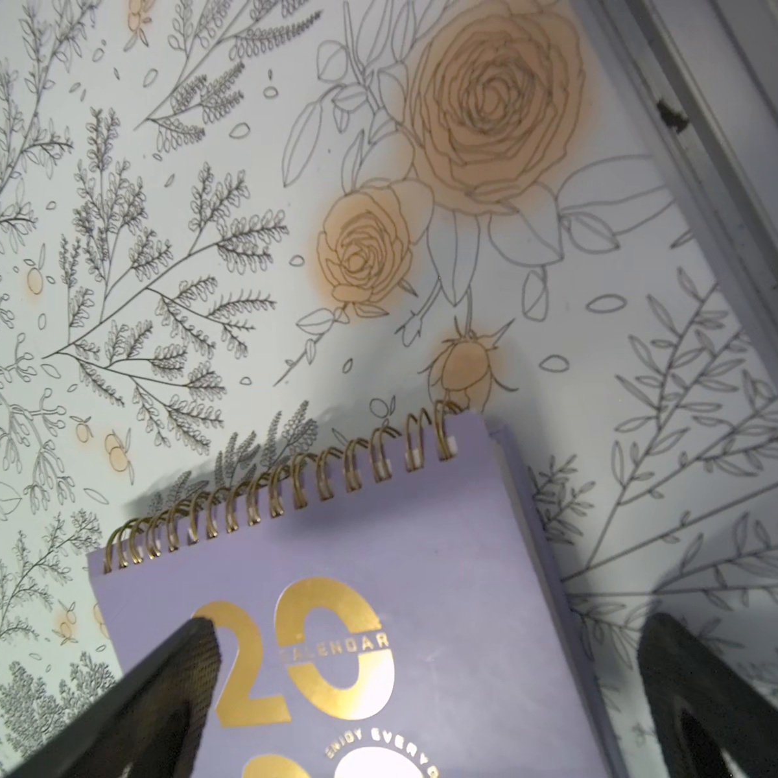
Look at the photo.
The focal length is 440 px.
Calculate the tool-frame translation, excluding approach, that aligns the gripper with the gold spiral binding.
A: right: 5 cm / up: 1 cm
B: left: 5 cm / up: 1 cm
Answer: B
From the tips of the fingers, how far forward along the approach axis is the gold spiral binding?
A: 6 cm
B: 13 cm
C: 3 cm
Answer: C
